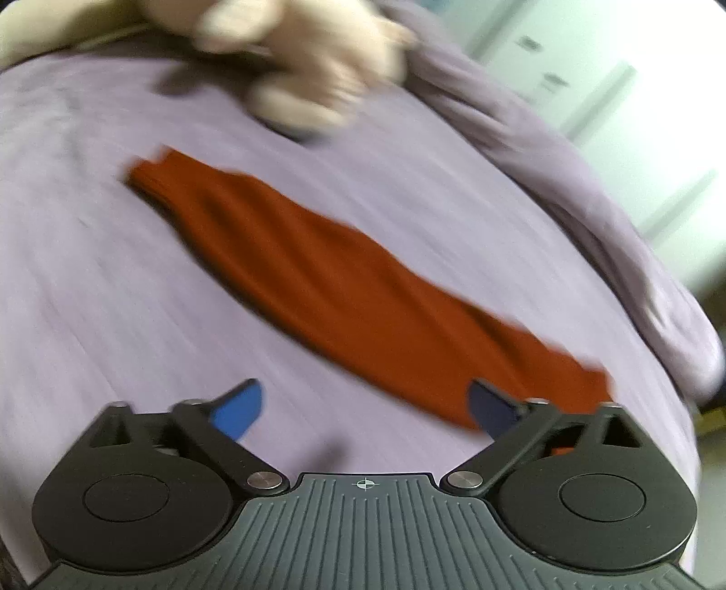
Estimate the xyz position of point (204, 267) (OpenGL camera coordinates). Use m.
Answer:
(-0.105, 0.022, -0.206)

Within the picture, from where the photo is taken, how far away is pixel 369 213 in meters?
0.340

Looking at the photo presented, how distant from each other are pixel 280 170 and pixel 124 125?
171mm

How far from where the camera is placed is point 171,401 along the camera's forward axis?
5.95 inches

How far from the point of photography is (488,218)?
50.4cm

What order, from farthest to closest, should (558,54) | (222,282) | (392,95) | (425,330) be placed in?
1. (558,54)
2. (392,95)
3. (425,330)
4. (222,282)

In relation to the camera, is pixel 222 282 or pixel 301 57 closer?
pixel 222 282

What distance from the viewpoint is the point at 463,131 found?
0.753 m

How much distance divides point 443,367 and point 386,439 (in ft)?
0.267

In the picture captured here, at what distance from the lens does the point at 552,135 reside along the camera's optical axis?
0.717 m

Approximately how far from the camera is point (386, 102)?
614 mm

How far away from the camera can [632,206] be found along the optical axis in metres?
1.546

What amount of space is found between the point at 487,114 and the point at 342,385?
804mm

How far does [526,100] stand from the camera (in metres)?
1.641

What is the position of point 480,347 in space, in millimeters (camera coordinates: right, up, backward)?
(106, -43, -295)

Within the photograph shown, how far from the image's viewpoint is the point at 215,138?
28.3cm

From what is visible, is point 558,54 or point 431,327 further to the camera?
point 558,54

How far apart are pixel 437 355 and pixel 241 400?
18.1cm

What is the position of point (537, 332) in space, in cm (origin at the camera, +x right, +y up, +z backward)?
(21.7, -4.0, -38.4)

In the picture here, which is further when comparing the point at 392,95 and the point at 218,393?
the point at 392,95

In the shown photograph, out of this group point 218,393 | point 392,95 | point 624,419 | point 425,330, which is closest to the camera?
point 624,419

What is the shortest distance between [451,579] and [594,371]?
45.9 centimetres

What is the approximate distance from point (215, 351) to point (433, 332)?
0.563ft
